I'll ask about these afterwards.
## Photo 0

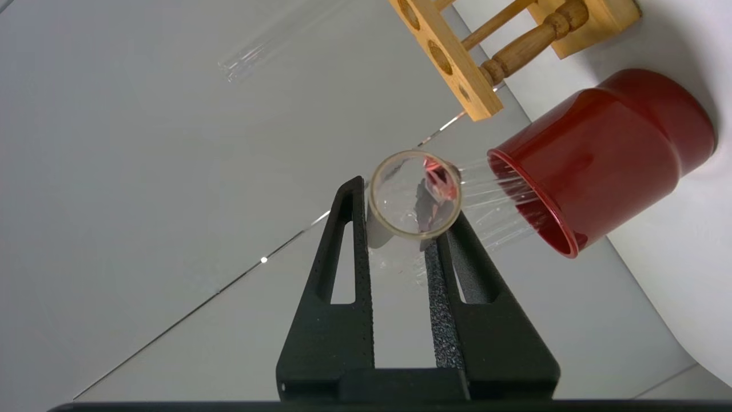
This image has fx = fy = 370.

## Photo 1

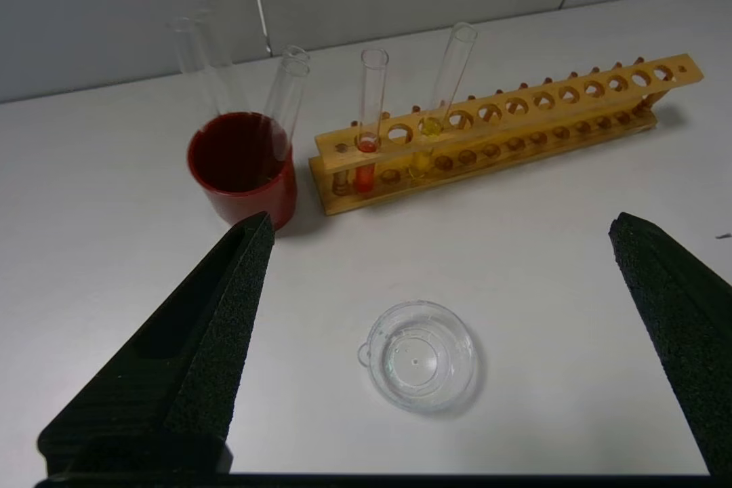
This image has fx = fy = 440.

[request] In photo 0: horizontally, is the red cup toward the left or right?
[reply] Right.
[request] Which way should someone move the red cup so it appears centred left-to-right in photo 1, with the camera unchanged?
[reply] Right.
